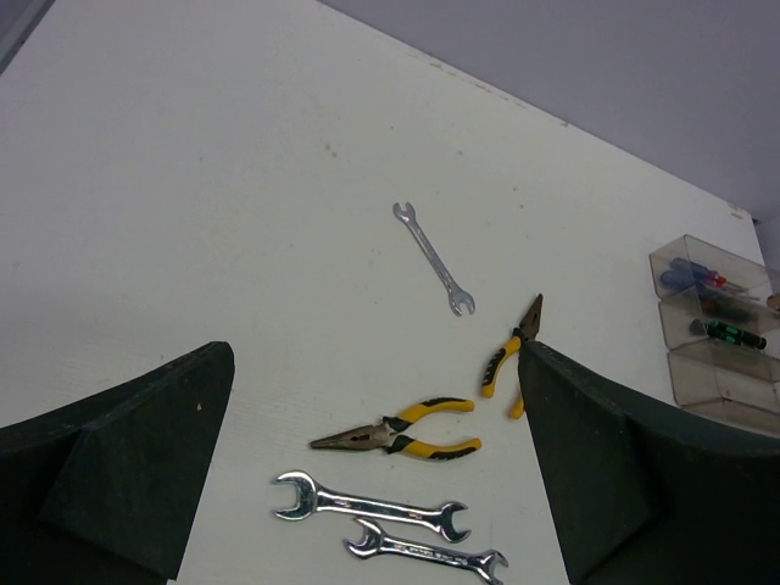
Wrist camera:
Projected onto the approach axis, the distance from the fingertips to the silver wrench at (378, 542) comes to 0.4 inches.
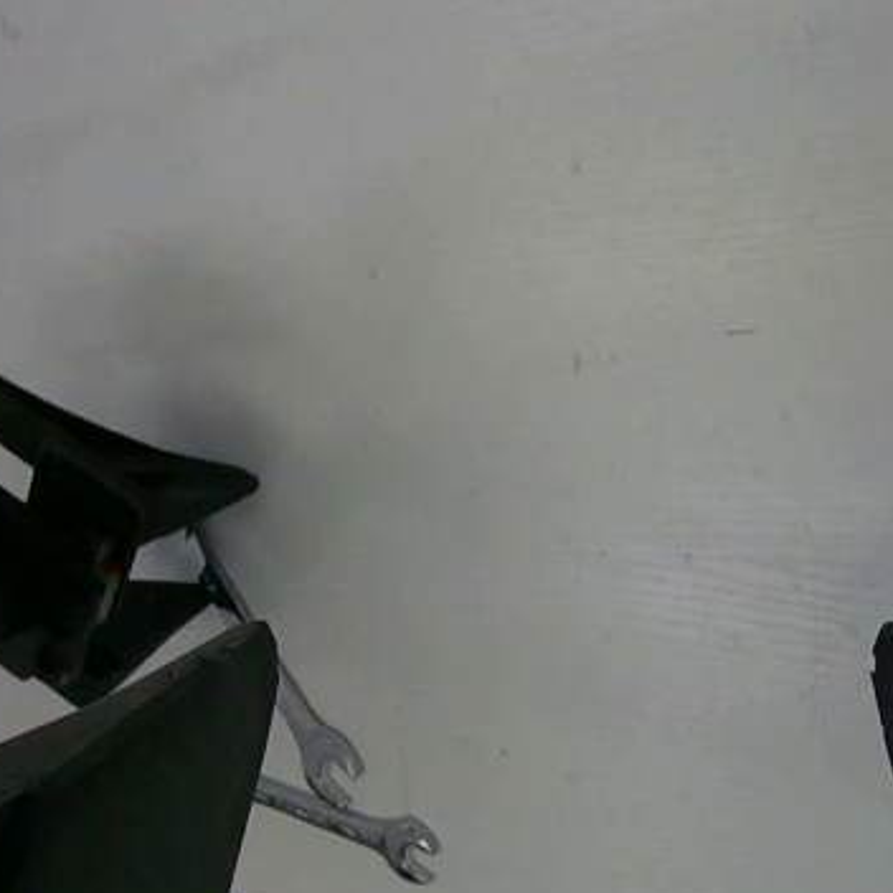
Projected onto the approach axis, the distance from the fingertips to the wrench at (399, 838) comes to 3.7 inches.
